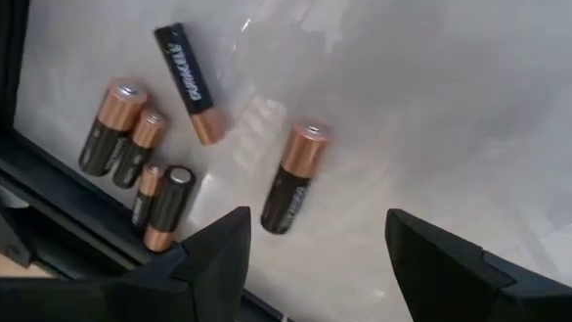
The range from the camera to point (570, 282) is 0.128 m.
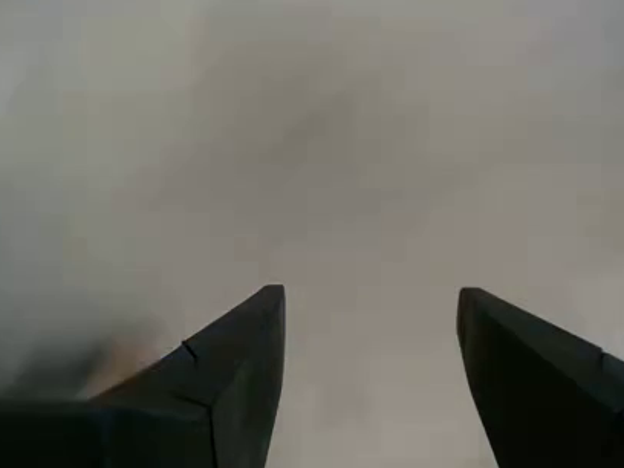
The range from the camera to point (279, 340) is 0.100 m.
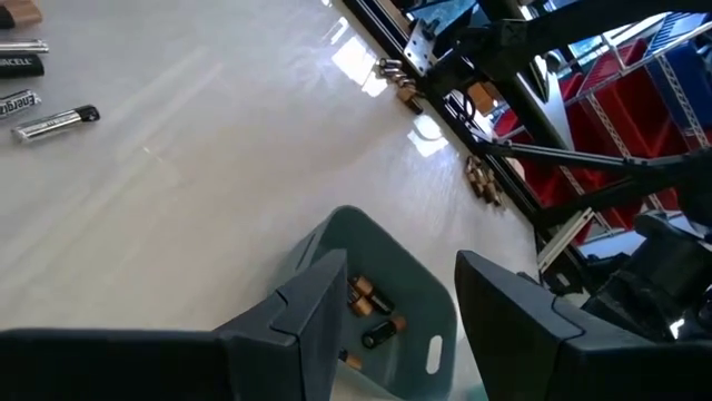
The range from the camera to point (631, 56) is 1.843 m.
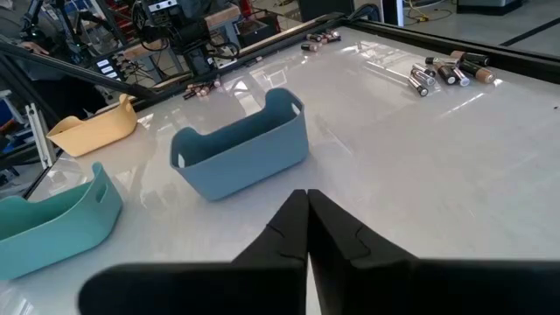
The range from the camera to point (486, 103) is 0.301 m.
